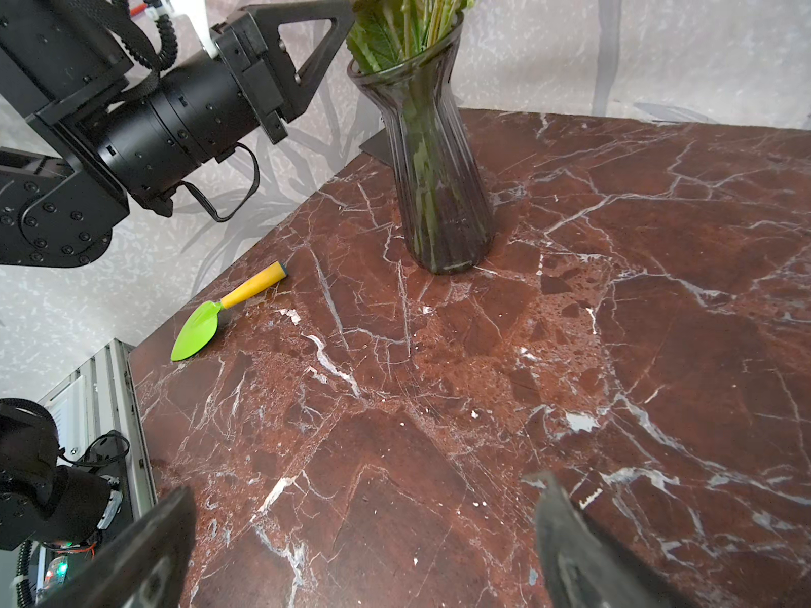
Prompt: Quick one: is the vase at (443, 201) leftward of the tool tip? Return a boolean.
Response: false

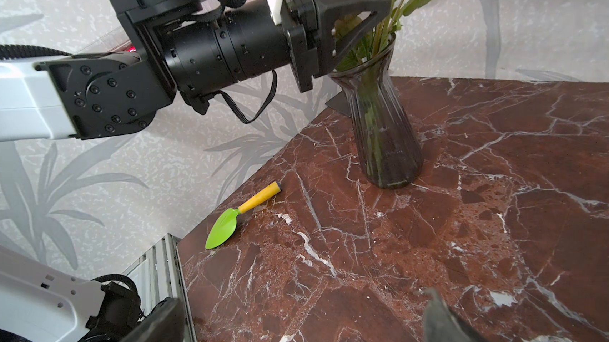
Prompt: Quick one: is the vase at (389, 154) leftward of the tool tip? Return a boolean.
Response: false

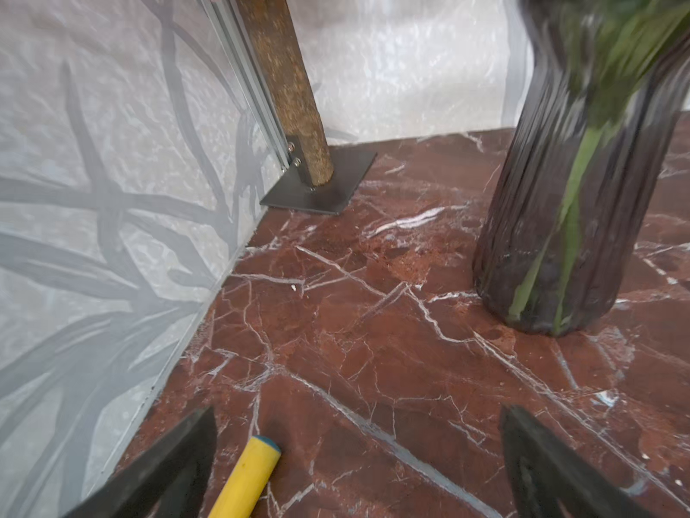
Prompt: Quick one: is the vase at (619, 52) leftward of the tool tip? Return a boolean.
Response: false

